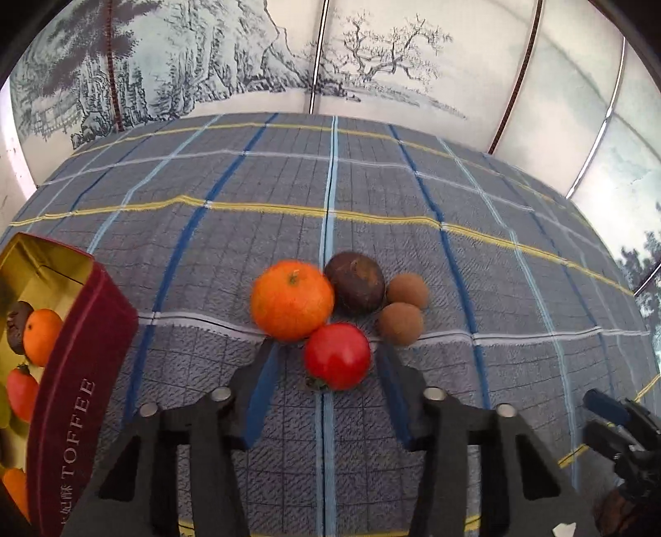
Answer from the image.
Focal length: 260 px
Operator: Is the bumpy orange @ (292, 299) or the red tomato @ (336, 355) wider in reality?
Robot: the bumpy orange
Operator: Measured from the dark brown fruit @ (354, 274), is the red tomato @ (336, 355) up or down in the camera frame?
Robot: down
